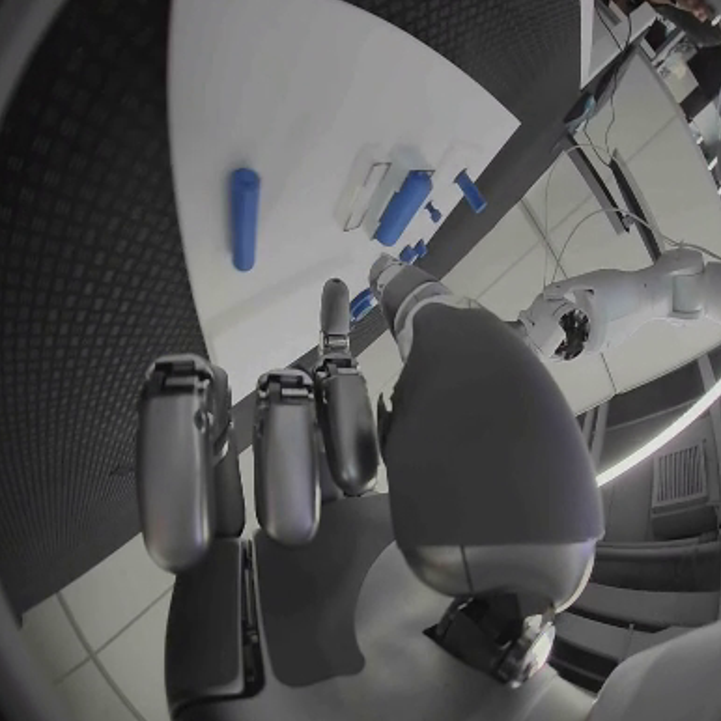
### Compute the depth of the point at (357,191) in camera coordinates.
15.5 centimeters

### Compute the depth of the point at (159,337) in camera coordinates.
14.0 centimeters

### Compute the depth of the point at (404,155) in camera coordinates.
15.6 centimeters

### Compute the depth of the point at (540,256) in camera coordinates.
126.0 centimeters

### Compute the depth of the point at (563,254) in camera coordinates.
113.4 centimeters

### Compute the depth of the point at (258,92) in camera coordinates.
7.2 centimeters

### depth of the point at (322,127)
10.6 centimeters

